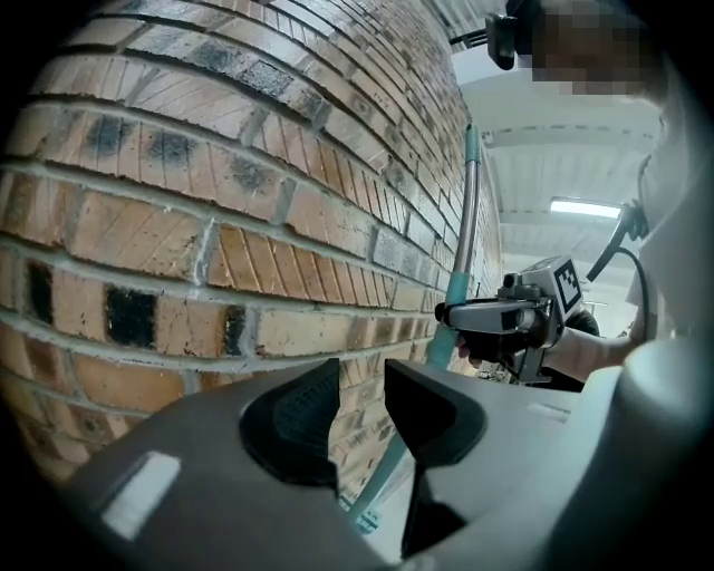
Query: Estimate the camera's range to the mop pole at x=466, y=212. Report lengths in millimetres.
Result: The depth is 168 millimetres.
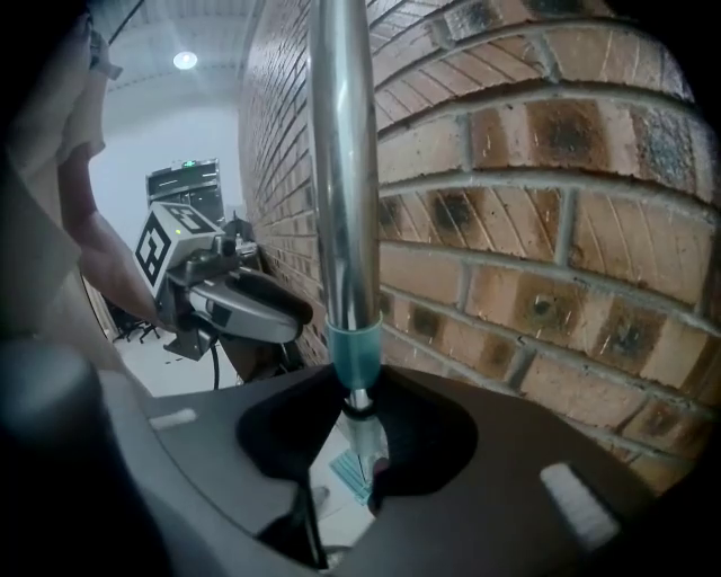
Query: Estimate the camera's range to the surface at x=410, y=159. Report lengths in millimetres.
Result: The depth is 142 millimetres.
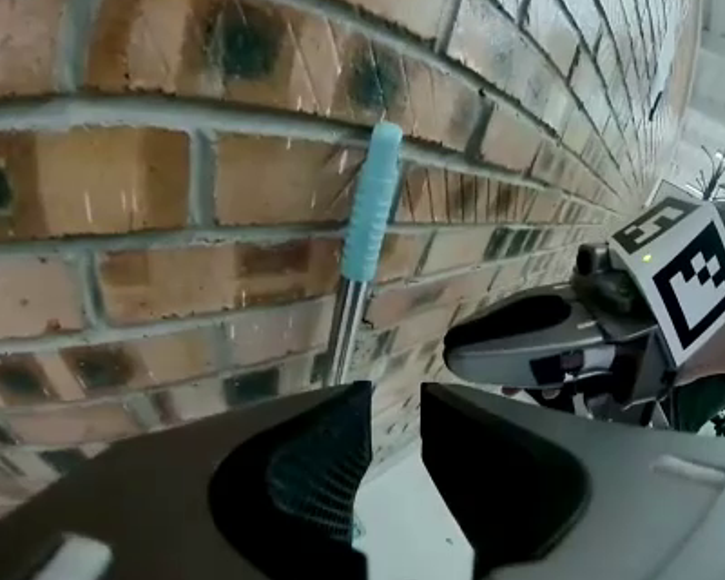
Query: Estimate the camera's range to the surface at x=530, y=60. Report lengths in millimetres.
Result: The depth is 161 millimetres.
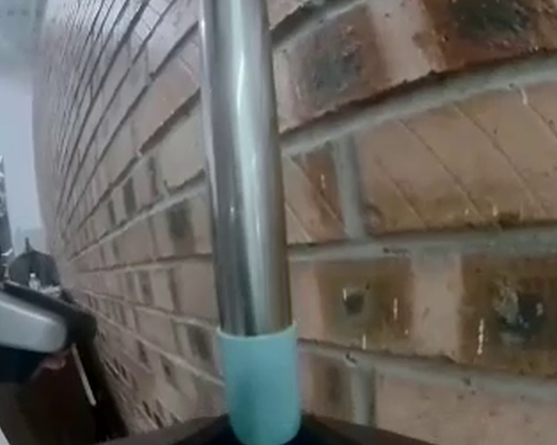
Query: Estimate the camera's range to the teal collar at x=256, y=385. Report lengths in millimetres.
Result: The depth is 72 millimetres.
